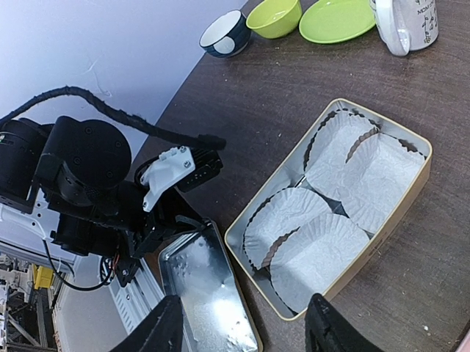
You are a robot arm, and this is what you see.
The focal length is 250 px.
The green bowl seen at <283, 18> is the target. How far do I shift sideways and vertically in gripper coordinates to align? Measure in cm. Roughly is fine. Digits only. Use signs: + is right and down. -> +7, -18
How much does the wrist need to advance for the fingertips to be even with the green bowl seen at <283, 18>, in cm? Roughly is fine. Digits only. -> 37
